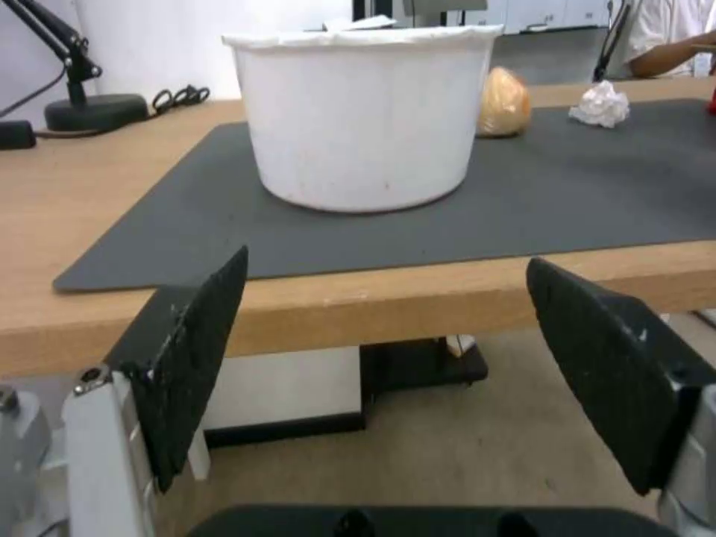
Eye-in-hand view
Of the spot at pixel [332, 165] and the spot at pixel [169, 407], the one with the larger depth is the spot at pixel [332, 165].
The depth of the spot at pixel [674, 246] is 240 mm.
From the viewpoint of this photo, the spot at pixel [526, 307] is 219 mm away.
